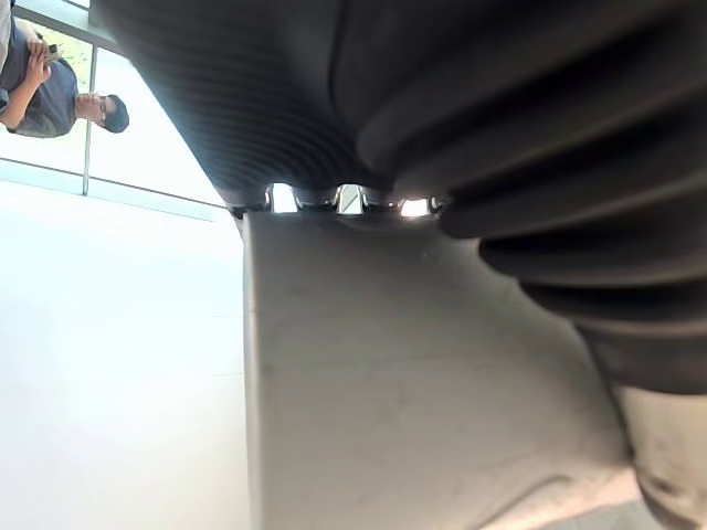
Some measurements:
Prompt: How much more distant from the viewpoint is the spot at pixel (489, 311) than the spot at pixel (270, 92) (cm)? A rough figure will do. Answer in JSON.
Response: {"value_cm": 2}

Prompt: is the spot at pixel (525, 412) closer than 6 centimetres to the camera
Answer in JSON.
Response: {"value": false}

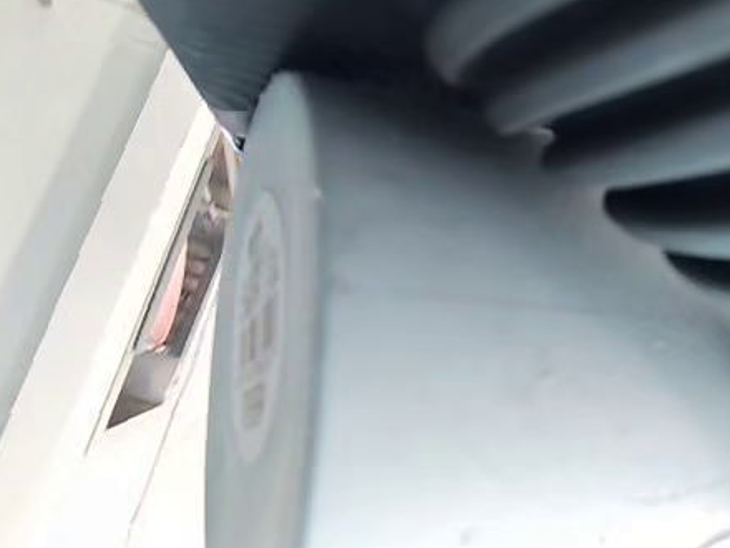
Prompt: is the spot at pixel (340, 48) closer than 10 centimetres to the camera
Answer in JSON.
Response: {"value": true}

